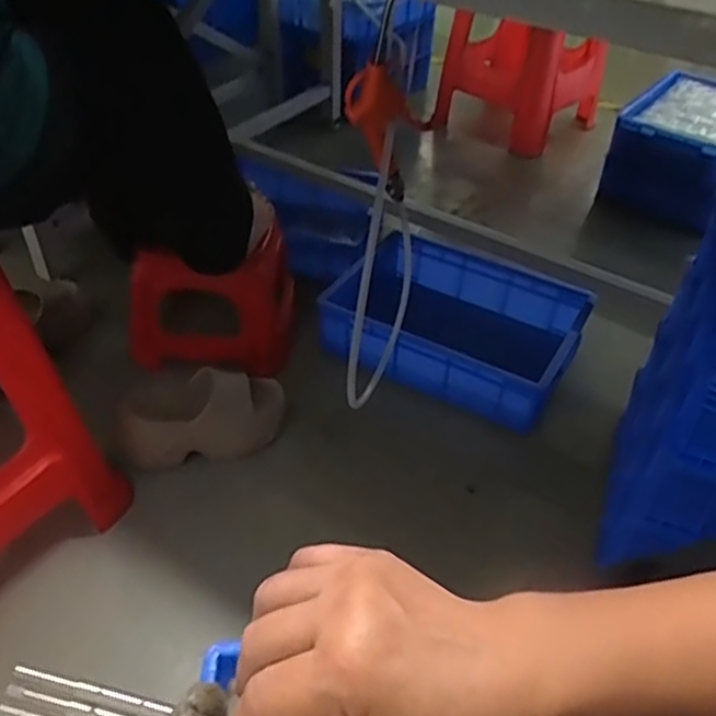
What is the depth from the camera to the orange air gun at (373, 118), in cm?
74.1
